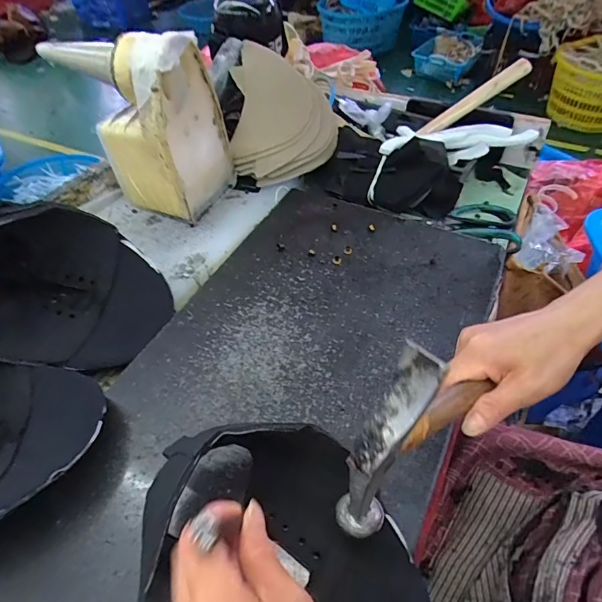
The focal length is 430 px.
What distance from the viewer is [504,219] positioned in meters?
0.62

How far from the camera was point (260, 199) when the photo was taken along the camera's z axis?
613 millimetres

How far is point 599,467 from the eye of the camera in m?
0.45

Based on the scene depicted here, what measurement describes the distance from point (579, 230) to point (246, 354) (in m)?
0.71

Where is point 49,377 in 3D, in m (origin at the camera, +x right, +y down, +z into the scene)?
(-0.234, 0.071, 0.403)

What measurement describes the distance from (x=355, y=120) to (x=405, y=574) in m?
0.61

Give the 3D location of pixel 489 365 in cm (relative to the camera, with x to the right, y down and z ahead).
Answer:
(12.5, 4.3, 28.8)

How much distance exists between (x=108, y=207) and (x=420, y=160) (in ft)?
1.45

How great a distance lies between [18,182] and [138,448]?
2.23 metres

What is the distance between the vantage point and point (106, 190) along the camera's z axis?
614 mm

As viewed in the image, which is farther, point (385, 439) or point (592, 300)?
point (592, 300)

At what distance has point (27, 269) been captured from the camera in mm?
475

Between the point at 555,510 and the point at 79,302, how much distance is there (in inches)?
20.33

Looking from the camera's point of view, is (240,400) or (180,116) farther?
(180,116)

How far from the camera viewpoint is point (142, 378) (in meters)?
0.42

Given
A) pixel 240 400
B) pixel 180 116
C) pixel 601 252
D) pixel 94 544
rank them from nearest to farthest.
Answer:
pixel 94 544 → pixel 240 400 → pixel 180 116 → pixel 601 252

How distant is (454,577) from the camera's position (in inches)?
16.69

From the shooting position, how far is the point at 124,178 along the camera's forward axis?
1.887 ft

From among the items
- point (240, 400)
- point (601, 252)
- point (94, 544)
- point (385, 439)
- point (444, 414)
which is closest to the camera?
point (385, 439)

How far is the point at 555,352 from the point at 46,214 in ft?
1.58

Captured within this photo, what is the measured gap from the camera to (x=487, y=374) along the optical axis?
289mm

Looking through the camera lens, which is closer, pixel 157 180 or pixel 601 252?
pixel 157 180

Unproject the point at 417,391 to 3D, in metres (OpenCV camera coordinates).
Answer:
(0.060, 0.047, 0.224)
